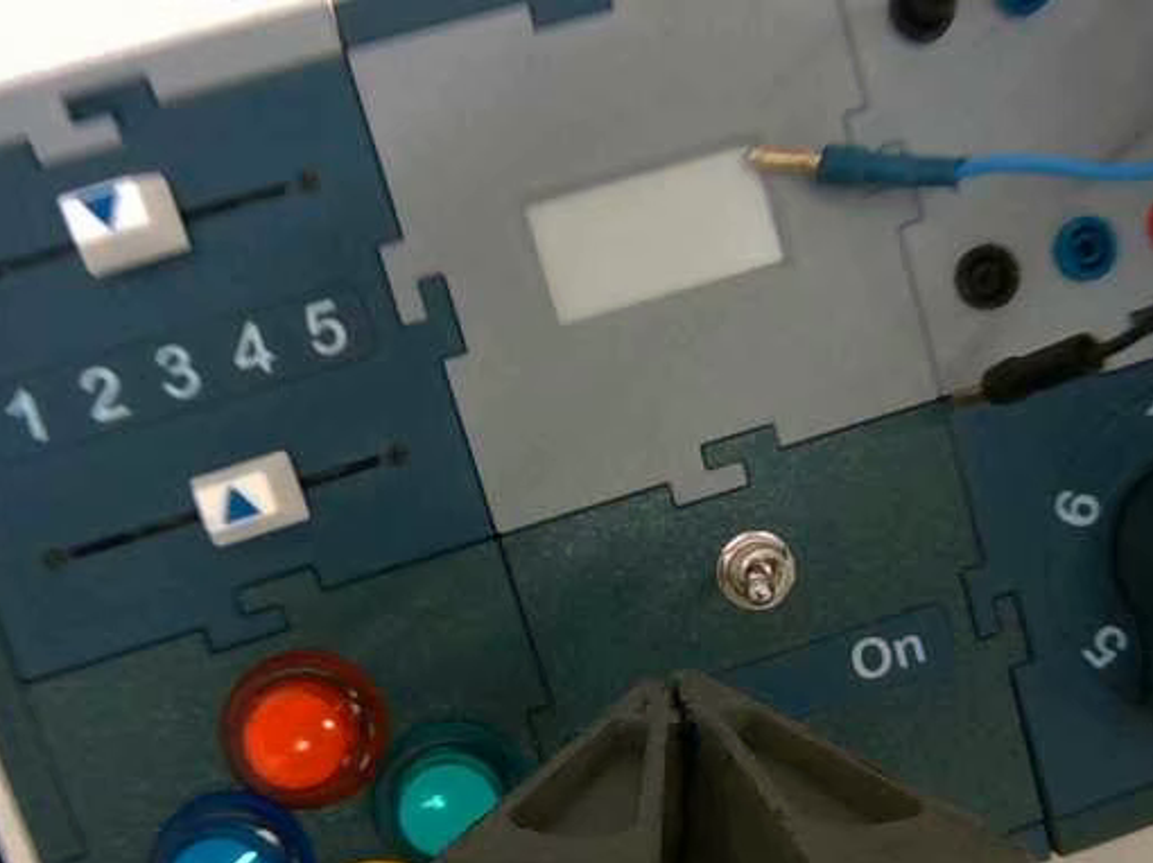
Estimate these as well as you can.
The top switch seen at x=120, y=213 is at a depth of 174 mm.
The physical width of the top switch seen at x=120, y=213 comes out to 19 mm.
